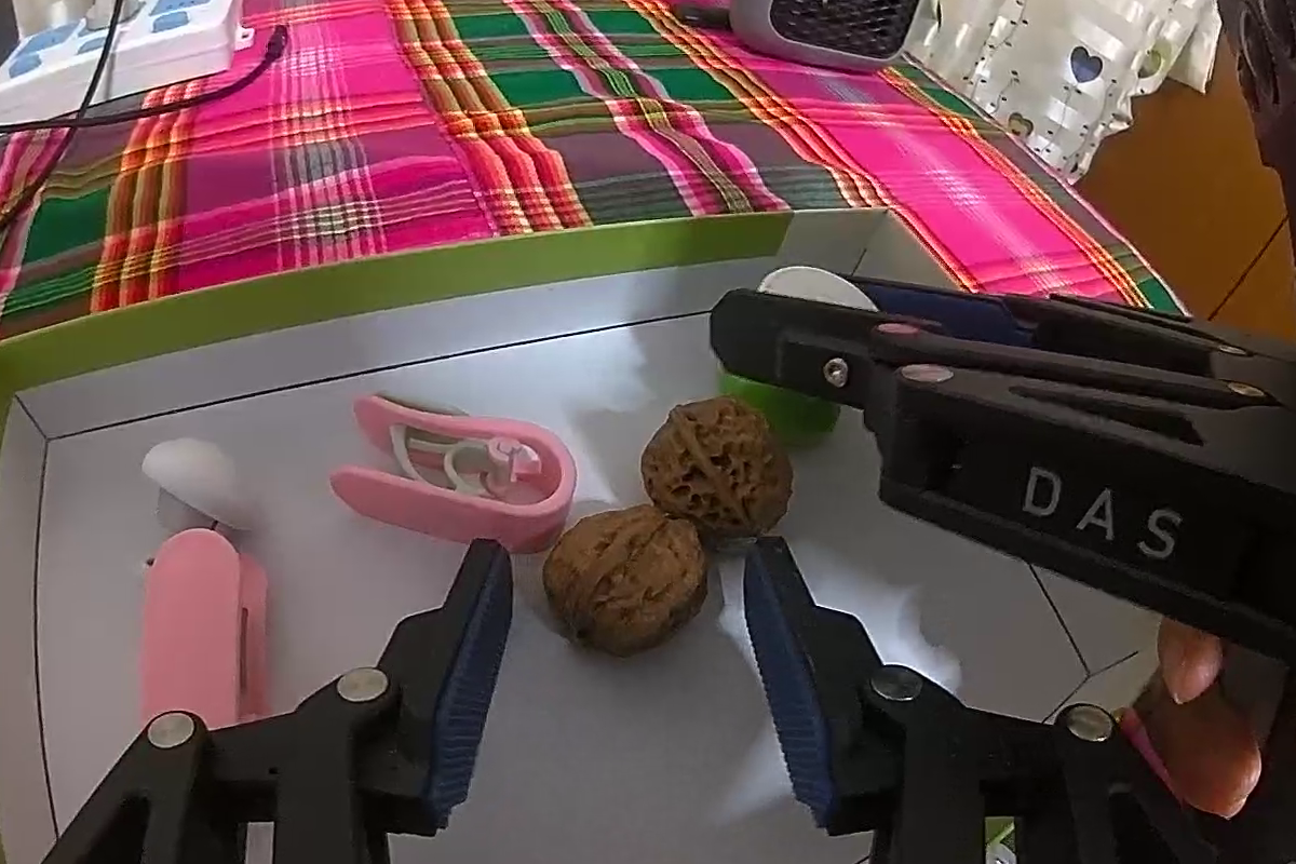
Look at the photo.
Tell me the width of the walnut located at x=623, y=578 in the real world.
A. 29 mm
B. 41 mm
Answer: A
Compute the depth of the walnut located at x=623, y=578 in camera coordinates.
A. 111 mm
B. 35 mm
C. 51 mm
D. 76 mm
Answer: A
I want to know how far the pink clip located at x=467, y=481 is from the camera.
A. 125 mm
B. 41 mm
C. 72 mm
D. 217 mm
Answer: A
